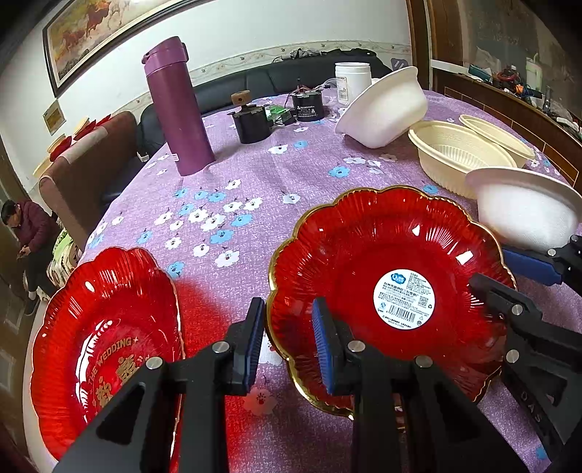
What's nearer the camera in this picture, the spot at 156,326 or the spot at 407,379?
That's the spot at 407,379.

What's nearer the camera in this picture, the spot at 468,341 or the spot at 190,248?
That's the spot at 468,341.

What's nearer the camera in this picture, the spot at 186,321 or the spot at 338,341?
That's the spot at 338,341.

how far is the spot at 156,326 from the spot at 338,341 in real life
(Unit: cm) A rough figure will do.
Somewhere around 14 centimeters.

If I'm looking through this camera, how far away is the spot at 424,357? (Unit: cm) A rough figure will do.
Looks like 6 centimeters.

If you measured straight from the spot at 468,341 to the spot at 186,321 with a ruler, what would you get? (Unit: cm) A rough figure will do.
20 centimeters or so.

